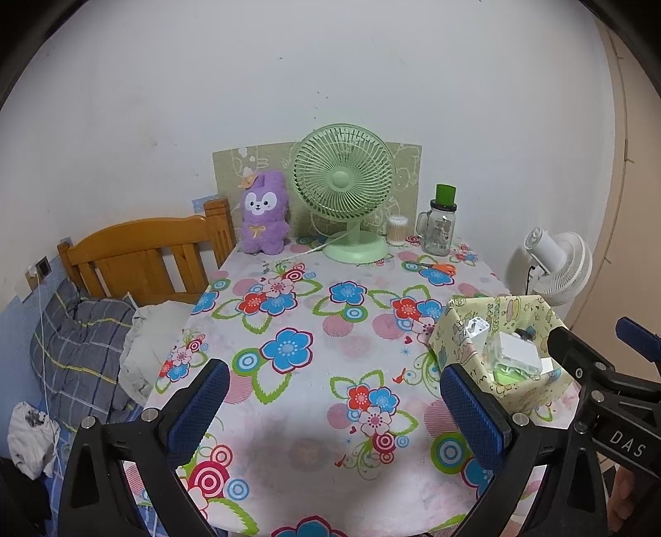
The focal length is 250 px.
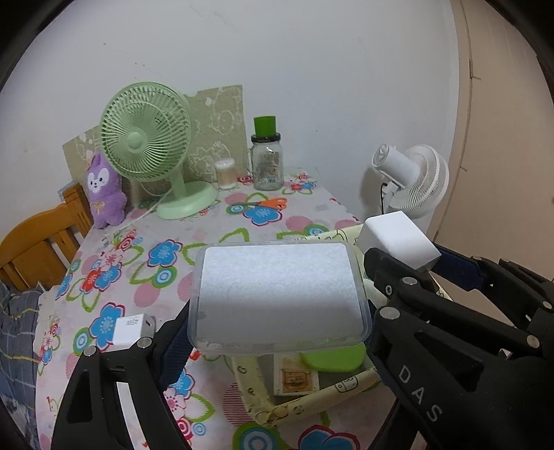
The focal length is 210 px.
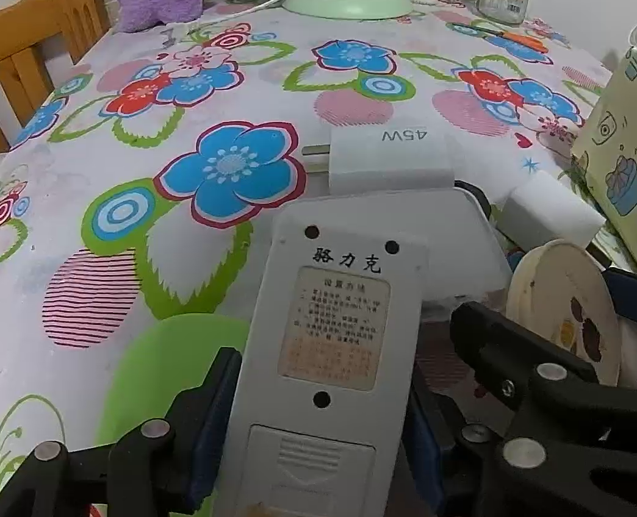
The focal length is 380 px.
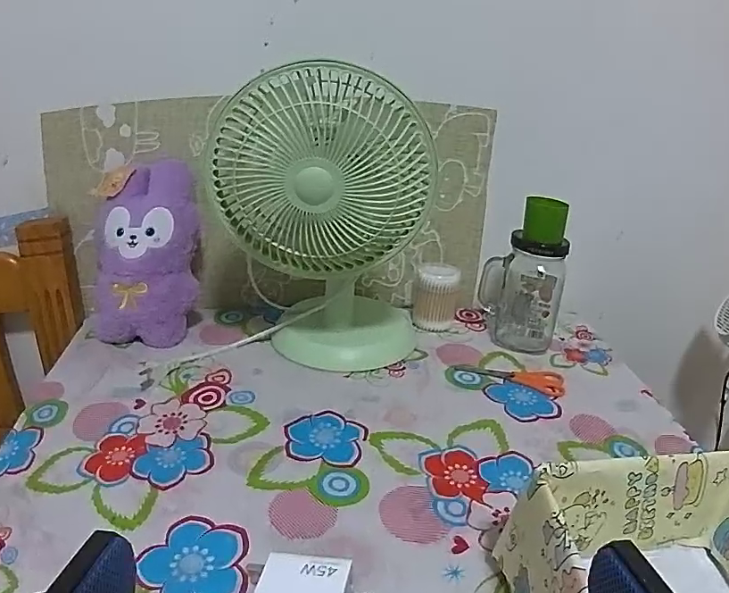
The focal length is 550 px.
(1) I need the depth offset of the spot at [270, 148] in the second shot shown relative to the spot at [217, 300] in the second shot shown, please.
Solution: ~14.8 inches
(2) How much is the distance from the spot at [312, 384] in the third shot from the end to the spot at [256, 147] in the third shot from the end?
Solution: ~18.7 inches
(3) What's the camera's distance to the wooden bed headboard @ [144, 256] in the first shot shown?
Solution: ~27.9 inches
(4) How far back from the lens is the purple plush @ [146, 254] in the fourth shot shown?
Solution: ~23.4 inches
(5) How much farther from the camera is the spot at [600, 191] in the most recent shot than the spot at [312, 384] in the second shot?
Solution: 22.8 inches
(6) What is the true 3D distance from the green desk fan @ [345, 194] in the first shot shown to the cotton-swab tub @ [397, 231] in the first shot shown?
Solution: ~9.7 inches
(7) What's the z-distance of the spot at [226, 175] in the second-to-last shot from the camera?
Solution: ~7.8 inches
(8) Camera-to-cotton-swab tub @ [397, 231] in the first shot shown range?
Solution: ~26.3 inches
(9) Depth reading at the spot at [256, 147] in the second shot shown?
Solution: ~18.4 inches
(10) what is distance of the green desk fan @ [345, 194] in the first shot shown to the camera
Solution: ~18.8 inches
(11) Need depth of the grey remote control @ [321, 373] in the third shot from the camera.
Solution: ~3.5 inches
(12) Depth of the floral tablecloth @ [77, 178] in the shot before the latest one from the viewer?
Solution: ~8.0 inches
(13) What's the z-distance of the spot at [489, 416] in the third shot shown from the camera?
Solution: ~4.7 inches
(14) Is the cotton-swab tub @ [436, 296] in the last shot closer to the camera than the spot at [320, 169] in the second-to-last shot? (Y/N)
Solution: N
